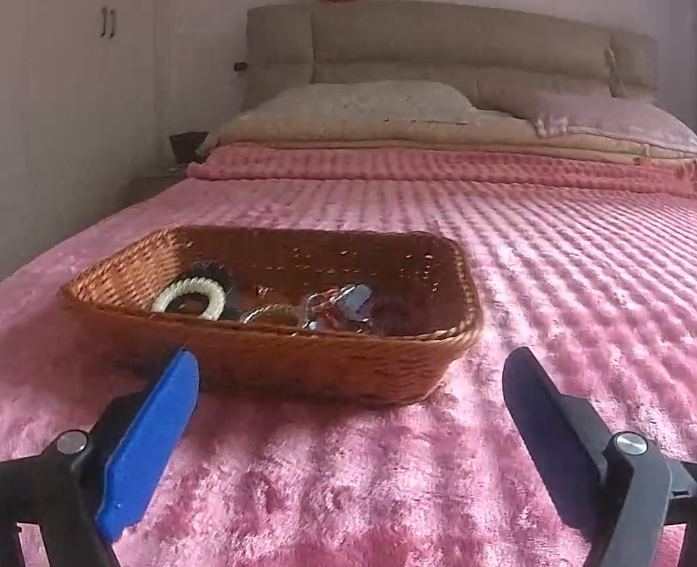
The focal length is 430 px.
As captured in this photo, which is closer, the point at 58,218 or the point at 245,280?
the point at 245,280

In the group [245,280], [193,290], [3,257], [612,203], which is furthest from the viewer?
[3,257]

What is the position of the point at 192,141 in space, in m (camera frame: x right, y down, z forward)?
(-0.744, -0.660, 1.879)

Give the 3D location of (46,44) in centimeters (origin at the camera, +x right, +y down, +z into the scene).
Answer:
(-101.6, -76.1, 101.0)

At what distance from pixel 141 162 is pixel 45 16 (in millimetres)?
857

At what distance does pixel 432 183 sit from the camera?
3.070 feet

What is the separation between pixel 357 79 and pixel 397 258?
1424 millimetres

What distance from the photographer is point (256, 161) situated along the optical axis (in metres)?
1.056

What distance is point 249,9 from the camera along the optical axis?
61.33 inches

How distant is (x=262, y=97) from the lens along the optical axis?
1659 mm

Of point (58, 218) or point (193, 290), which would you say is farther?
point (58, 218)

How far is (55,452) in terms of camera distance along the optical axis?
65 millimetres

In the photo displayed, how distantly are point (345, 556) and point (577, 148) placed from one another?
1.260m

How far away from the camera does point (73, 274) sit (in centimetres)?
44.4

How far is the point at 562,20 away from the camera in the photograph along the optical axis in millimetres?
1476

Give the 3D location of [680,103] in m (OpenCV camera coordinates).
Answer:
(1.730, -0.884, 1.603)

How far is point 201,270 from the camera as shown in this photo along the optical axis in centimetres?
31.5

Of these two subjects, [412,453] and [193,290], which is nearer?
[412,453]

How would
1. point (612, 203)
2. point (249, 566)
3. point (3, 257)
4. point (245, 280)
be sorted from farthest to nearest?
point (3, 257)
point (612, 203)
point (245, 280)
point (249, 566)

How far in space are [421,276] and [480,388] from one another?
0.130 meters

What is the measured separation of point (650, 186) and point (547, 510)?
1.119 metres

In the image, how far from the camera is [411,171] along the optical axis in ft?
3.234

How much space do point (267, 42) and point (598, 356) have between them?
1.759m
